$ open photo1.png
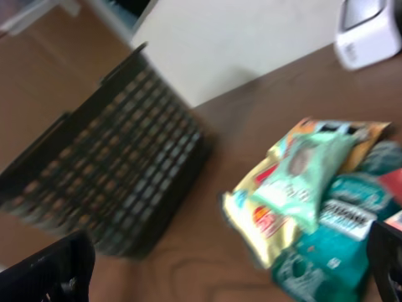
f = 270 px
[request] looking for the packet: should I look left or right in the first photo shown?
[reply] right
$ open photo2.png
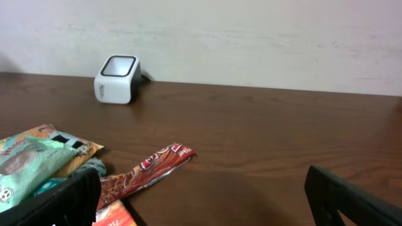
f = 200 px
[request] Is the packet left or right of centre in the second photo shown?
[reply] left
